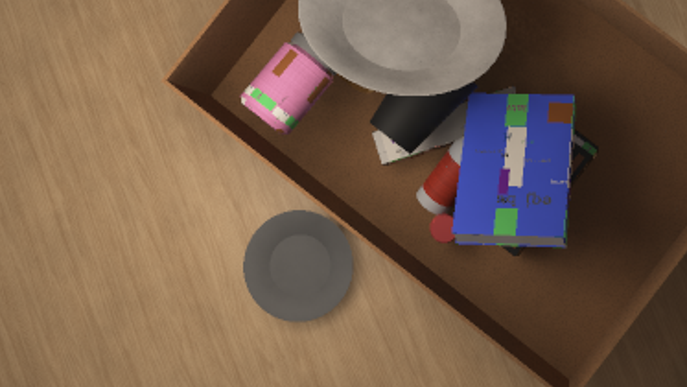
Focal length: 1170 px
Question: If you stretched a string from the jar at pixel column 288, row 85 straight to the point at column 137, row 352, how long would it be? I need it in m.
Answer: 0.44 m

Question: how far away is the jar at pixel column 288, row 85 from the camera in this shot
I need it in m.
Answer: 1.36 m

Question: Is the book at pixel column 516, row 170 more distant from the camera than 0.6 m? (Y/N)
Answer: Y

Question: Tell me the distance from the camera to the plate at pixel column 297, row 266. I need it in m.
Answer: 1.53 m

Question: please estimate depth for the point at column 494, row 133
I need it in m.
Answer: 1.37 m

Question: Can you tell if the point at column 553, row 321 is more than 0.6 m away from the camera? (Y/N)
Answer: Y

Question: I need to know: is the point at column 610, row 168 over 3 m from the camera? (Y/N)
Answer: N

